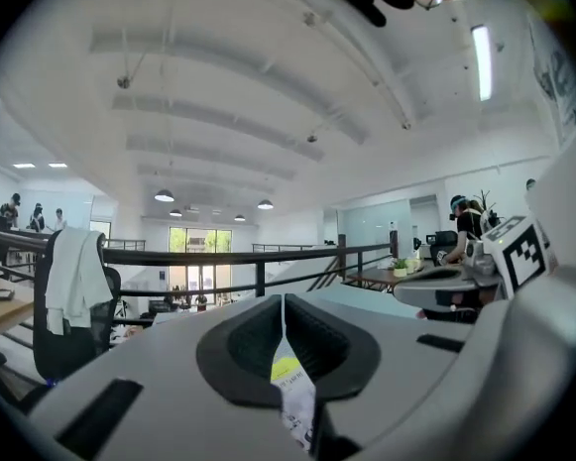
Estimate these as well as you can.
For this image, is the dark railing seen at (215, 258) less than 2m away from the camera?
Yes
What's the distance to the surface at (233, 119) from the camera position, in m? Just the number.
2.85
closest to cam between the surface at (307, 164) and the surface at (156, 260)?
surface at (156, 260)
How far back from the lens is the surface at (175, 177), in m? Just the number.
4.21
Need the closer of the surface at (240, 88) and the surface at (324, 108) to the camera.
surface at (240, 88)
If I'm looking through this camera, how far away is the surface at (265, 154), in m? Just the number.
4.30
